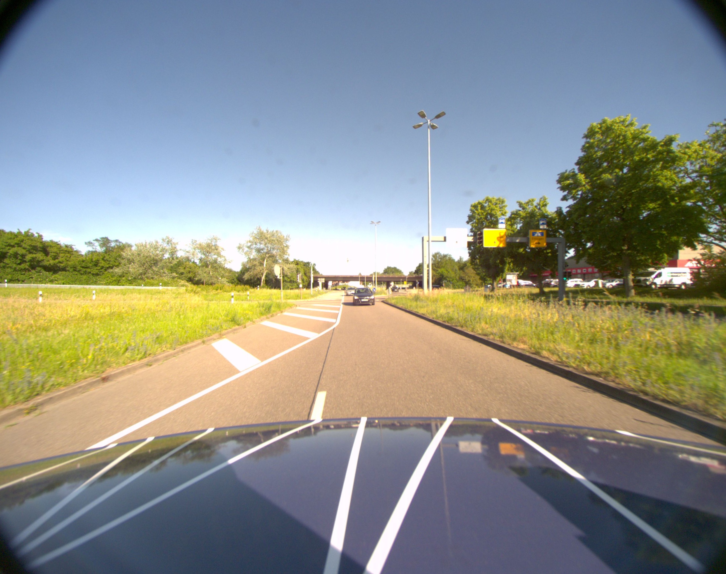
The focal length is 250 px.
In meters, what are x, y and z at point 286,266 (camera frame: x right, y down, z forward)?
(-19.79, -5.97, 64.68)

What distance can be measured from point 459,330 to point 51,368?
9237 mm

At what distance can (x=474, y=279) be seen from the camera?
6482 cm

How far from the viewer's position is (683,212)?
18.0 meters

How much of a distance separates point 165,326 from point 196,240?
179 feet

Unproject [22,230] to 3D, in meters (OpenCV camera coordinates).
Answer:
(-54.80, -9.47, 40.83)

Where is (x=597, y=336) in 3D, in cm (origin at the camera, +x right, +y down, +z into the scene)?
(483, 95, 527)

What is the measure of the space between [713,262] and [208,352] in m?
39.8

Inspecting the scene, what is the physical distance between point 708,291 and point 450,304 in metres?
26.9

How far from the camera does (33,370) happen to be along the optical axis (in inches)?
172

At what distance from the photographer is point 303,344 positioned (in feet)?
24.7

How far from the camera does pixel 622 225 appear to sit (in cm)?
2064

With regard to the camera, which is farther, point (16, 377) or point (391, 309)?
point (391, 309)

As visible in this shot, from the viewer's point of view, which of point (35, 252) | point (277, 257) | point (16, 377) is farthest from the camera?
point (277, 257)

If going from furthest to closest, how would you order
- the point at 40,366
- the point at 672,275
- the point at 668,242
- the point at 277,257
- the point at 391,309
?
1. the point at 277,257
2. the point at 672,275
3. the point at 668,242
4. the point at 391,309
5. the point at 40,366

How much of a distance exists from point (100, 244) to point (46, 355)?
107500mm

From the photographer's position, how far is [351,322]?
11686 mm

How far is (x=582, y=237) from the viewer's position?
83.7ft

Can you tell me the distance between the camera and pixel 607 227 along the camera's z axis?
21.0m

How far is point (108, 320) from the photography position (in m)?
9.77

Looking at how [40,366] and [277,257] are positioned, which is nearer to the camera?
[40,366]

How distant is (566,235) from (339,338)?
2869 centimetres

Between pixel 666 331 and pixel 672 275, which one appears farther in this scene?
pixel 672 275
